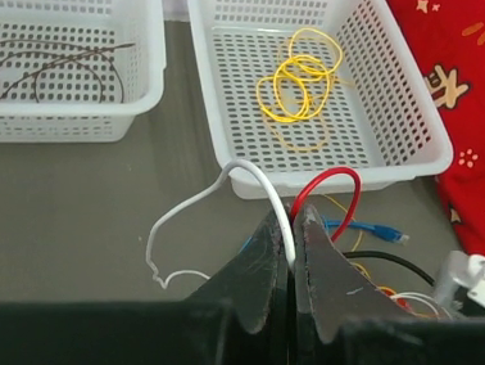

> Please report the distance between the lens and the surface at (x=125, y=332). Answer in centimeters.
3.5
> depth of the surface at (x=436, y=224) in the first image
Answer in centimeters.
60.5
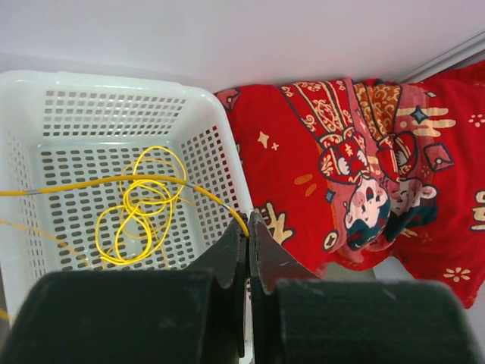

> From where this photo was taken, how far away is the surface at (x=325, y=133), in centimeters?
46.8
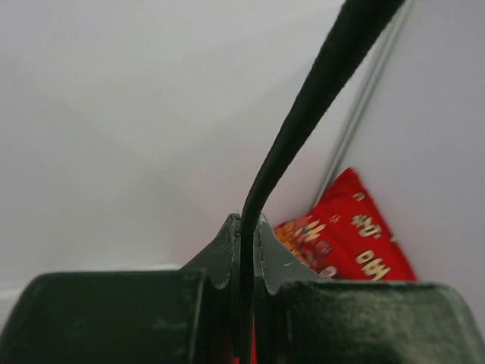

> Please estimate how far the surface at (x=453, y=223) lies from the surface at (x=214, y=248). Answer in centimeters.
76.7
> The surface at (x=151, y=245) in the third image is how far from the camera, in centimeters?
75.5
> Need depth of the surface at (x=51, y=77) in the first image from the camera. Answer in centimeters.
60.7
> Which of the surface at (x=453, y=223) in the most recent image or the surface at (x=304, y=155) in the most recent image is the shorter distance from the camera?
surface at (x=453, y=223) in the most recent image
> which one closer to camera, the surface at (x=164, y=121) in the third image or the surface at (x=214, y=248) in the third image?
surface at (x=214, y=248) in the third image
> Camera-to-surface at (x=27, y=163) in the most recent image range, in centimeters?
51.8
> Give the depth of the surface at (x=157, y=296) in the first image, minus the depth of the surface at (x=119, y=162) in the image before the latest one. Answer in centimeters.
8.9
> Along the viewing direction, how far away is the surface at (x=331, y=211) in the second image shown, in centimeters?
45.5
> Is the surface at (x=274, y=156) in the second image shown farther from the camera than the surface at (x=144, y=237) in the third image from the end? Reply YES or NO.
NO
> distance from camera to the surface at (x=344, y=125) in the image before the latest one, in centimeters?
48.9
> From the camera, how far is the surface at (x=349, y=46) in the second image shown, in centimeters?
45.5
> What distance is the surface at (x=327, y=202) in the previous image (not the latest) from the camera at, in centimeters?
45.1
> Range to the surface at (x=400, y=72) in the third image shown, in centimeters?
76.8
